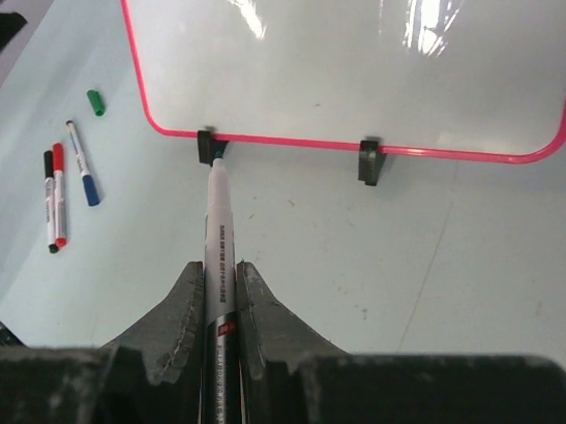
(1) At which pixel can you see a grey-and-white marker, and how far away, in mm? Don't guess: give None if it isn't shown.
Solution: [217, 217], 152 millimeters
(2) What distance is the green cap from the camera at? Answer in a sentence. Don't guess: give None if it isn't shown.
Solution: The green cap lies at roughly 527 millimeters from the camera.
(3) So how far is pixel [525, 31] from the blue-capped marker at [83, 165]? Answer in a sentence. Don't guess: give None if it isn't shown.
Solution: The estimated distance from the blue-capped marker at [83, 165] to pixel [525, 31] is 432 millimeters.
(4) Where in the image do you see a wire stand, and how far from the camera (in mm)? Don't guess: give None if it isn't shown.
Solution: None
